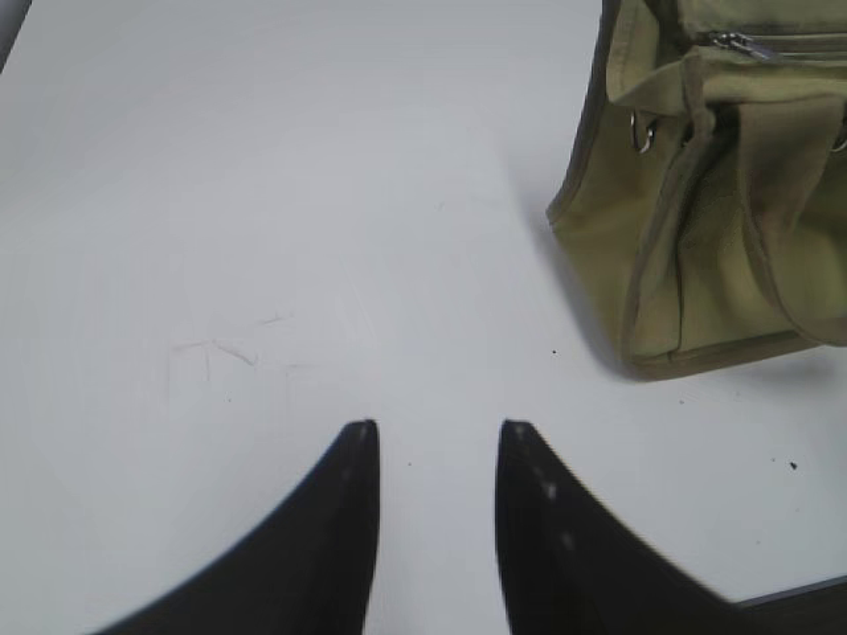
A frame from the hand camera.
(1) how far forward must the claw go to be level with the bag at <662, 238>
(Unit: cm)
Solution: approx. 24.1 centimeters
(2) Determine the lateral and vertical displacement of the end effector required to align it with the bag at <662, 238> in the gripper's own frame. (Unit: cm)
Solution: right 12.4 centimeters and down 2.2 centimeters
